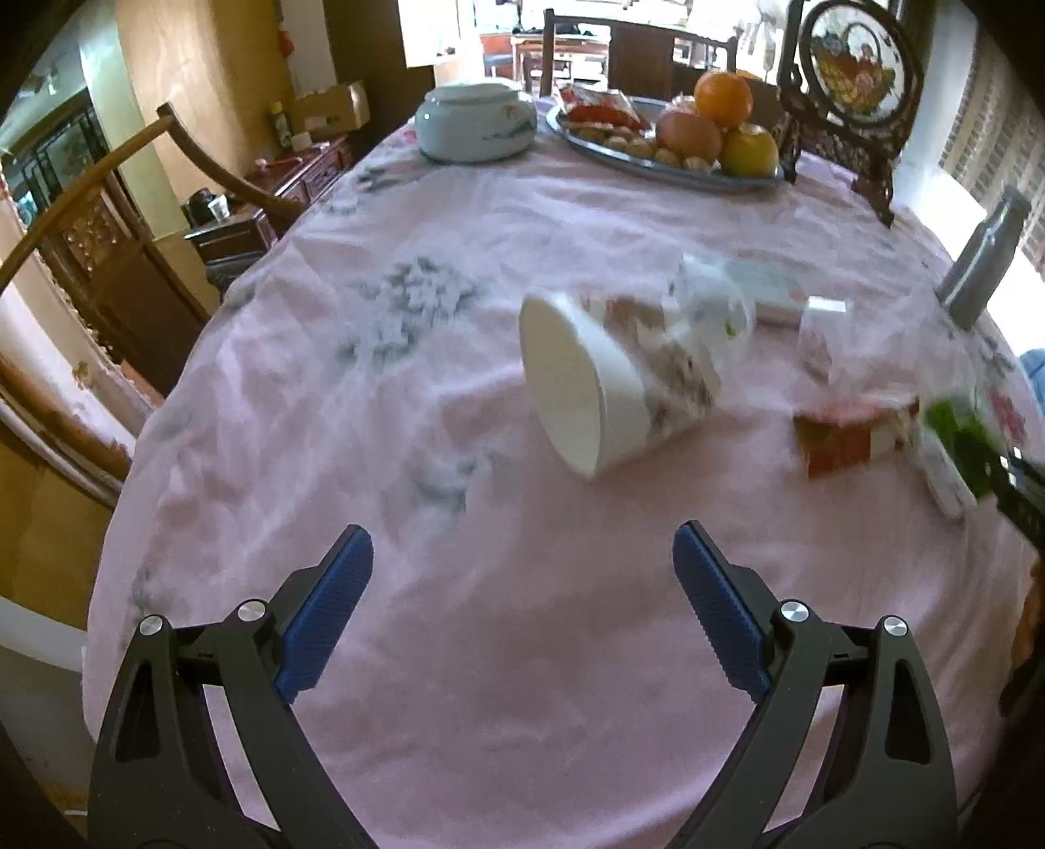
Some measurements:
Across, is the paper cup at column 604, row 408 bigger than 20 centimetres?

No.

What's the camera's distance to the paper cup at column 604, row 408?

14.4 centimetres.

